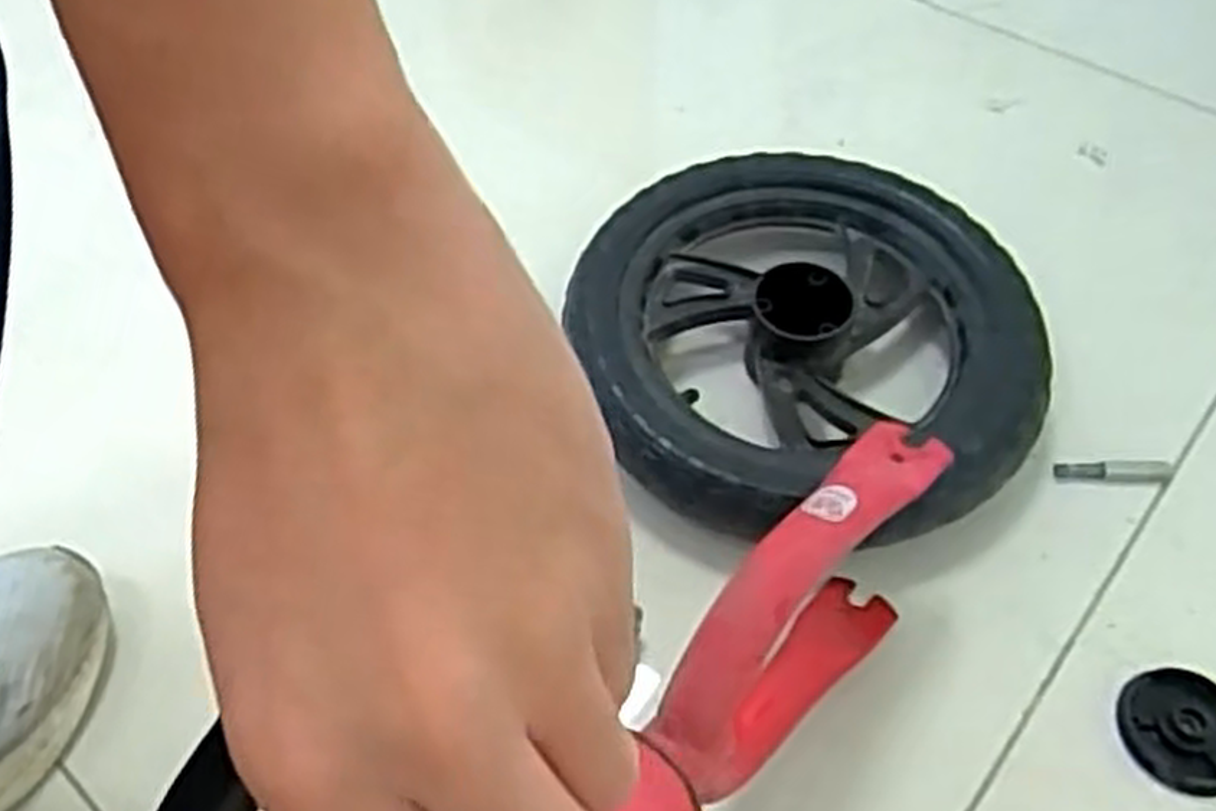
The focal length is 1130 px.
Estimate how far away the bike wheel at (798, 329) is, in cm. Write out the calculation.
Endpoints: (571, 346), (1051, 346)
Physical size ~ 27.7 cm
Size in pixels = 1051 - 571 = 480 px
Depth = focal length * physical size / size in pixels = 1130 * 27.7 / 480 = 65.2 cm
